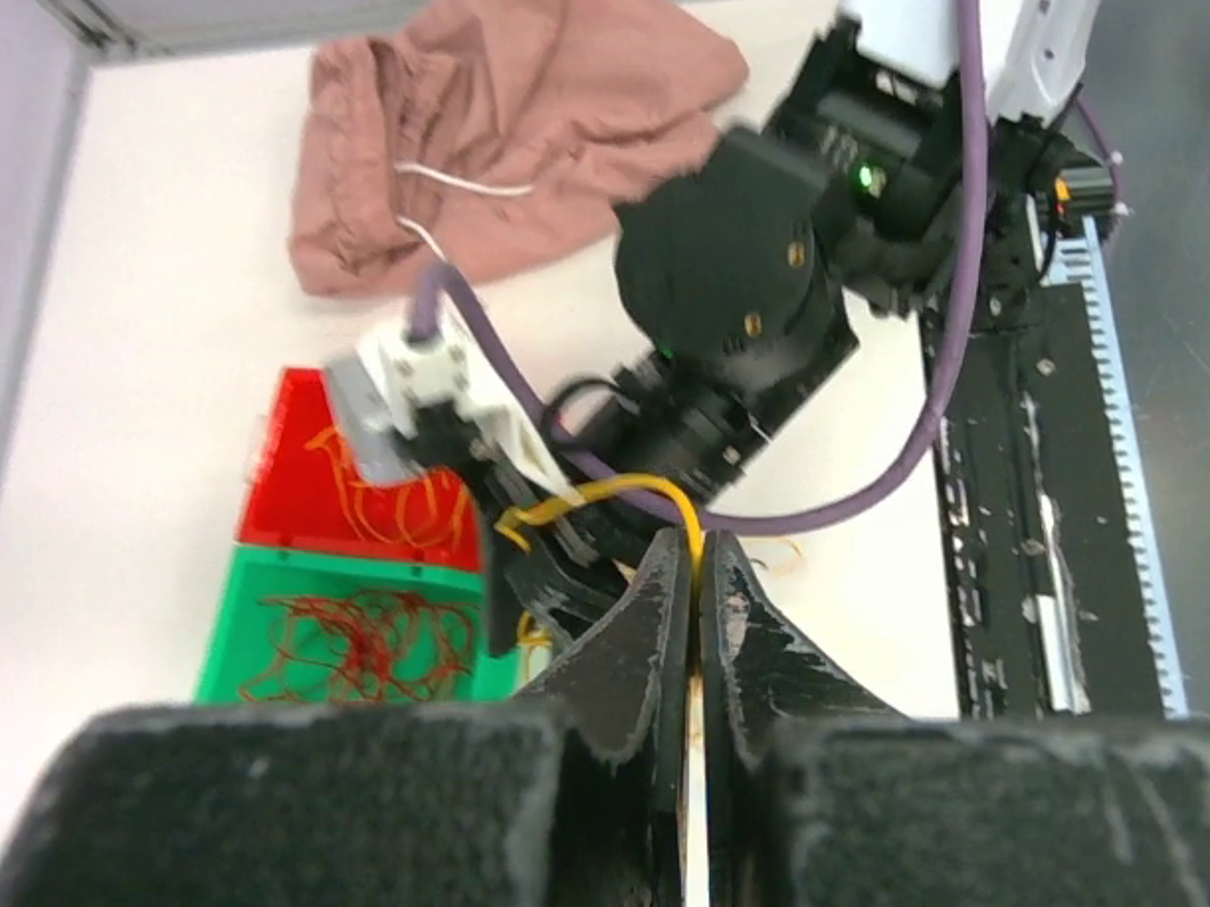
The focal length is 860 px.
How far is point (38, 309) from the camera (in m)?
0.698
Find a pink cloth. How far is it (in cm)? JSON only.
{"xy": [545, 84], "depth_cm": 67.9}
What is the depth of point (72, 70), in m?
0.775
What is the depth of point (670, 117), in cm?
65.4
